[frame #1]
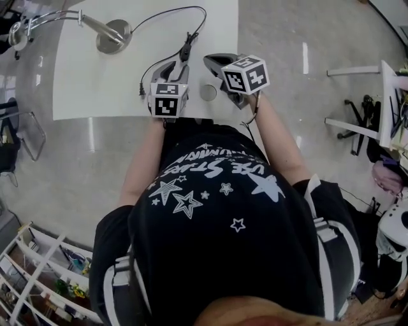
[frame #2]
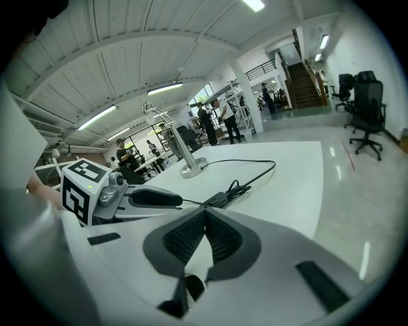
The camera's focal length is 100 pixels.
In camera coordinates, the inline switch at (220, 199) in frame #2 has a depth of 7.3 inches.
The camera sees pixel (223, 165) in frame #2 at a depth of 15.0 inches.
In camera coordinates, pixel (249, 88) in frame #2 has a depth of 95.4 inches.
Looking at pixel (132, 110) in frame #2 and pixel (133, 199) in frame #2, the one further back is pixel (132, 110) in frame #2.
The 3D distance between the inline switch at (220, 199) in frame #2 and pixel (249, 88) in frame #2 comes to 137.7 inches.
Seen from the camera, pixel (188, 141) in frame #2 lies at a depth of 92.9 inches.
